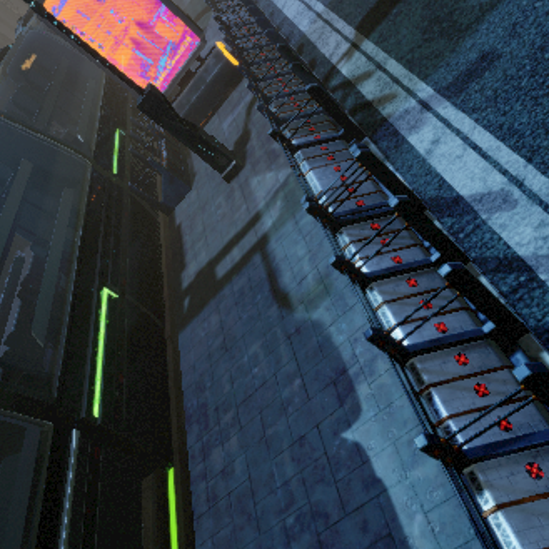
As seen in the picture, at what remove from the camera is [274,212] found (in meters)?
10.0

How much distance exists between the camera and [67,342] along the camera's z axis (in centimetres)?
814

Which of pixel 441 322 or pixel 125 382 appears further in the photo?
pixel 125 382

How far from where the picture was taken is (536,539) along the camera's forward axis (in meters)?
3.45

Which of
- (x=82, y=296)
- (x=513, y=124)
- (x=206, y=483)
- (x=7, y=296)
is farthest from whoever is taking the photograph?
(x=7, y=296)

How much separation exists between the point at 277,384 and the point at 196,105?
1026cm

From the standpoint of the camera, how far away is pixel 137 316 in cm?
1030

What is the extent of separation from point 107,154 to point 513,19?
1045 centimetres

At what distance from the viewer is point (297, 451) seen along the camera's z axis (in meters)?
6.39

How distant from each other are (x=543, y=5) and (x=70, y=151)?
34.2ft

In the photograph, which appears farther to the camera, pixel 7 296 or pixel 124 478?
pixel 7 296

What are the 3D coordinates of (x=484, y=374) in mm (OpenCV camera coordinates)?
(1823, 903, 4649)

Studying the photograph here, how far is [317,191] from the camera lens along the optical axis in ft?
25.5

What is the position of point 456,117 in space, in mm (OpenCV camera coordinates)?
(2412, -2025, 7594)

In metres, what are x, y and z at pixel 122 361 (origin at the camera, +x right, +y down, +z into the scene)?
(-2.61, 1.52, 8.89)

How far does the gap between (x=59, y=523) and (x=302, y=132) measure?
6.98 m

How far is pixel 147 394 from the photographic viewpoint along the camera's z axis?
29.1 ft

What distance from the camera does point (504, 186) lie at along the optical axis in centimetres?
630

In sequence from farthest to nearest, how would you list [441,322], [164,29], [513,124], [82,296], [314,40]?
[164,29] > [314,40] > [82,296] > [513,124] > [441,322]

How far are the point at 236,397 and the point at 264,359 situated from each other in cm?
74

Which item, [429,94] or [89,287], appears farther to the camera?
[89,287]

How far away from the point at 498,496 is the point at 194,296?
782 cm

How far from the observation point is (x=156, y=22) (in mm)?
19593
